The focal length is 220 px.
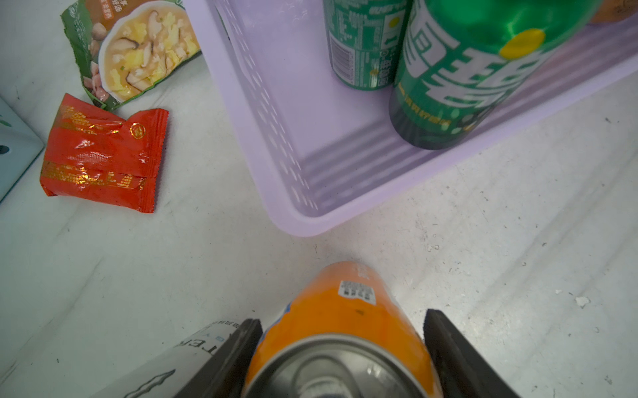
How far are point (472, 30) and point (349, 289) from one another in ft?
0.313

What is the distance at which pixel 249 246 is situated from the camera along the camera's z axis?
0.576 ft

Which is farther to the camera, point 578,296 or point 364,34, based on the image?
point 578,296

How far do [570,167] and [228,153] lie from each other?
0.261 meters

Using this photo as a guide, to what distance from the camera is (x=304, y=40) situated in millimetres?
185

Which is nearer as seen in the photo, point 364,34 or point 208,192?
point 364,34

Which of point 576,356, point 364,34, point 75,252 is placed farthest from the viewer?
point 75,252

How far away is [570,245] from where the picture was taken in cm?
15.8

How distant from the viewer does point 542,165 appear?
165mm

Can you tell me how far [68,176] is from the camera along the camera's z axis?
17.5cm

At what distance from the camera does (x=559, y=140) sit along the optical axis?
0.165 meters

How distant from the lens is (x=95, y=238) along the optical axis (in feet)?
0.615

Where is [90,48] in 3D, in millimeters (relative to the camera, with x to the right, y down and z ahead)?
(-210, -125, 197)

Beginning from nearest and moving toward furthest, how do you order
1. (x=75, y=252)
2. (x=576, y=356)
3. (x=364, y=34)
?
1. (x=364, y=34)
2. (x=576, y=356)
3. (x=75, y=252)

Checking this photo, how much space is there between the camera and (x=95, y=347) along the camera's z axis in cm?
17.7

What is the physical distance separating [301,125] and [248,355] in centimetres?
14.8

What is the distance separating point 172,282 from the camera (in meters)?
0.178

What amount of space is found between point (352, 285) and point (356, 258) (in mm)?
84

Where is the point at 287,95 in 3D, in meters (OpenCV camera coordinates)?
(-0.034, -0.080, 0.182)

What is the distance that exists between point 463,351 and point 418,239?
0.105 metres

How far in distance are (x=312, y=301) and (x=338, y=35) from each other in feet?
0.465

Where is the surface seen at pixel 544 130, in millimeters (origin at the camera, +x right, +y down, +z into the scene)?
(161, -49, 167)
